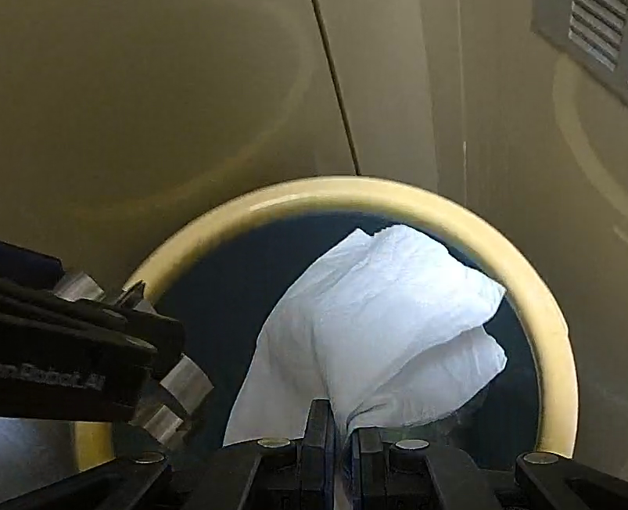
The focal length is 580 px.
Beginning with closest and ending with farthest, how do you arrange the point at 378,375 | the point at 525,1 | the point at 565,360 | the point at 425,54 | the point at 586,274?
the point at 378,375, the point at 525,1, the point at 565,360, the point at 586,274, the point at 425,54

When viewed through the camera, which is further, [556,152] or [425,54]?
[425,54]

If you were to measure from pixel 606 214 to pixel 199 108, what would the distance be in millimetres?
233

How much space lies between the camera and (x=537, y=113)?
0.29 metres

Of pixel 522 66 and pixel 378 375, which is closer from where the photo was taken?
pixel 378 375

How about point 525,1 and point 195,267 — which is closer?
point 525,1

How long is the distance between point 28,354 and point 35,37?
20.6 cm

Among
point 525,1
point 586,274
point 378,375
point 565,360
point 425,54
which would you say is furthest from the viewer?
point 425,54

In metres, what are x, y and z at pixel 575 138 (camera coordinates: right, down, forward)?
(0.130, -0.060, 0.268)

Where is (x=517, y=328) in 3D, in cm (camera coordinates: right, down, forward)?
(11.5, 4.1, 31.5)

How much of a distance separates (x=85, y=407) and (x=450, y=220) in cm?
26.1

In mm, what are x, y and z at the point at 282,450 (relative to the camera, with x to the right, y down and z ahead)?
(-6, 34, 99)

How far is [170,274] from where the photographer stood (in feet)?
1.20

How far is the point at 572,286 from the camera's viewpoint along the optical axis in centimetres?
34.6

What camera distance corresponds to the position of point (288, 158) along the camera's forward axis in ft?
1.29

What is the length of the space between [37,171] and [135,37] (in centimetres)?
9.3

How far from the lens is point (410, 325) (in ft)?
0.48

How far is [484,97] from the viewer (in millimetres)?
335

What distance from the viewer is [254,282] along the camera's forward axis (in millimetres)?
411

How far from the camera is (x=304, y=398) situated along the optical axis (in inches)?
6.31

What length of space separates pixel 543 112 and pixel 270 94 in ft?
0.53

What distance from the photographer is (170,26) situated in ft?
0.92

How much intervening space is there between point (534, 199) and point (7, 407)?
1.048 ft
